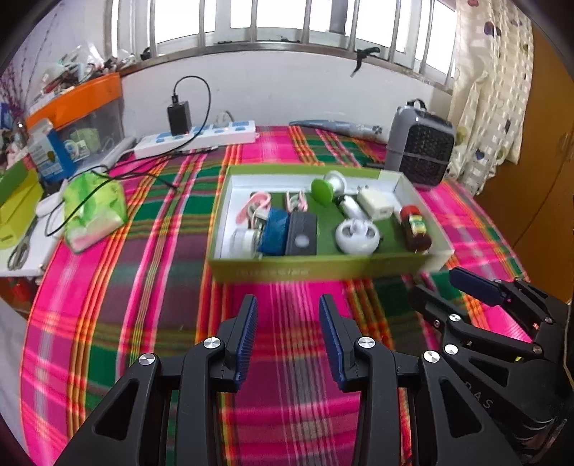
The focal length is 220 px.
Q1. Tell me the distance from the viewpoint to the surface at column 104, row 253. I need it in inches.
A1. That's 7.7in.

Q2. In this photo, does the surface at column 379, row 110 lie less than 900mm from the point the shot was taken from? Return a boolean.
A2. True

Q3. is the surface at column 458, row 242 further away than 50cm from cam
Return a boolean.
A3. False

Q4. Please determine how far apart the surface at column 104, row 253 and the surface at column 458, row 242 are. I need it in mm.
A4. My estimate is 456mm.

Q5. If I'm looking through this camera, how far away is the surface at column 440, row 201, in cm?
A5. I'd estimate 30.5cm.

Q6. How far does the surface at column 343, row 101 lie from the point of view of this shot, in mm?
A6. Somewhere near 538mm.

